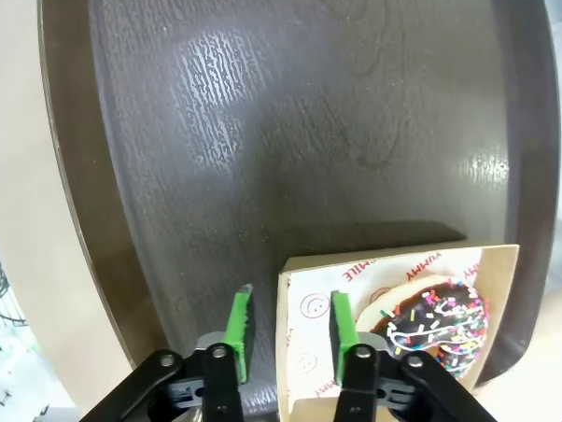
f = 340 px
the spot at pixel (x=29, y=399) camera distance: 0.463 m
the spot at pixel (x=185, y=58) camera distance: 0.309 m
the spot at pixel (x=55, y=278) camera distance: 0.384 m
the spot at pixel (x=35, y=268) camera distance: 0.376 m
the spot at pixel (x=42, y=232) camera distance: 0.365 m
